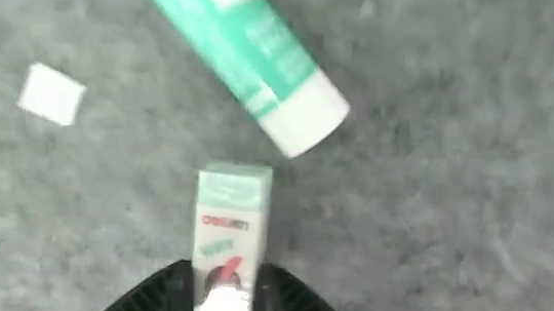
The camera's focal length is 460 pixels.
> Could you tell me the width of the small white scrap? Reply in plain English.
About 0.7 inches.
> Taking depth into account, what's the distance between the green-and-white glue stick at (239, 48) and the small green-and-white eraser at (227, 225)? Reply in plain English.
Best guess: 1.7 inches.
